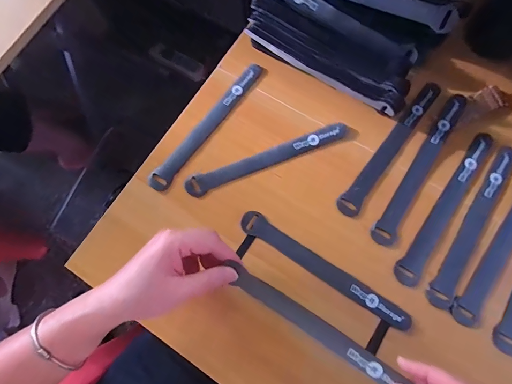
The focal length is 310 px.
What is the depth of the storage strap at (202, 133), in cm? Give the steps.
Edges: (262, 67), (152, 188)
True size ≈ 20.1 cm
Apparent size = √((262 − 152)² + (188 − 67)²) = 164 px
Depth = focal length × true size ÷ apparent size = 310 × 20.1 ÷ 164 = 38.0 cm
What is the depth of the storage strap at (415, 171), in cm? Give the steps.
Edges: (457, 94), (378, 243)
True size ≈ 19.2 cm
Apparent size = √((457 − 378)² + (243 − 94)²) = 169 px
Depth = focal length × true size ÷ apparent size = 310 × 19.2 ÷ 169 = 35.2 cm
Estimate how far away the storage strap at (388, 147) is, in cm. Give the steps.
Edges: (439, 86), (342, 213)
True size ≈ 18.9 cm
Apparent size = √((439 − 342)² + (213 − 86)²) = 160 px
Depth = focal length × true size ÷ apparent size = 310 × 18.9 ÷ 160 = 36.6 cm
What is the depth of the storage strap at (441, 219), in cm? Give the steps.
Edges: (482, 133), (402, 283)
True size ≈ 18.9 cm
Apparent size = √((482 − 402)² + (283 − 133)²) = 170 px
Depth = focal length × true size ÷ apparent size = 310 × 18.9 ÷ 170 = 34.5 cm
